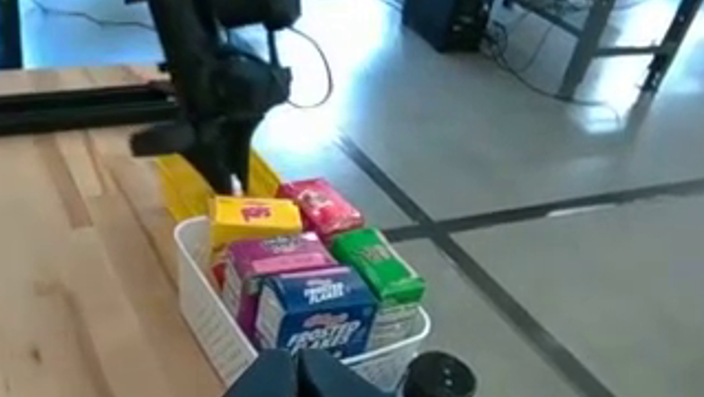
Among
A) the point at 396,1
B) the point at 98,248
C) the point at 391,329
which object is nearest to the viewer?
the point at 391,329

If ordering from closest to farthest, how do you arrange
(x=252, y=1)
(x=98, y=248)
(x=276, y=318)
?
(x=276, y=318) < (x=252, y=1) < (x=98, y=248)

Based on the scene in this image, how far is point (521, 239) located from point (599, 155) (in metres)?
0.81

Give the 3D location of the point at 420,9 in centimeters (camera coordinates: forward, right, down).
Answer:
(377.5, 32.1, -93.2)

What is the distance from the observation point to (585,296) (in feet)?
7.36

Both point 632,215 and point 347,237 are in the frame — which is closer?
point 347,237

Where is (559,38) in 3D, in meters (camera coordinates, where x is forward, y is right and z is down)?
(3.828, 1.001, -0.779)

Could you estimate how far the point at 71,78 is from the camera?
94.5 cm

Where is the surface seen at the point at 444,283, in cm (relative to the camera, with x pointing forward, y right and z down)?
(215.5, 26.2, 25.2)

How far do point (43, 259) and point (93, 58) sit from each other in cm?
253.9

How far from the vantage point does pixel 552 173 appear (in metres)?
2.86

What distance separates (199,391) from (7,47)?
2196 mm

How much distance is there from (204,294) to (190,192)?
21.2 centimetres

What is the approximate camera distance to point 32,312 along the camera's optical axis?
58.7cm

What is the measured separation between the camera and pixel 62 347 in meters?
0.56

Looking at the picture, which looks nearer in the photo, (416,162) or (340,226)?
(340,226)

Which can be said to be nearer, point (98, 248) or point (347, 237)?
point (347, 237)

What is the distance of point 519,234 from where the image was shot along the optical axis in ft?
8.05

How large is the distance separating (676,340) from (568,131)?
125.2 cm

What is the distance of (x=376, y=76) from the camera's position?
10.933 ft

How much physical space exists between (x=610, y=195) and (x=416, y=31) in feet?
4.89

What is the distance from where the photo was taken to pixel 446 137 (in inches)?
116.06

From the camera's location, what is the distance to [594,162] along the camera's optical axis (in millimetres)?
3008
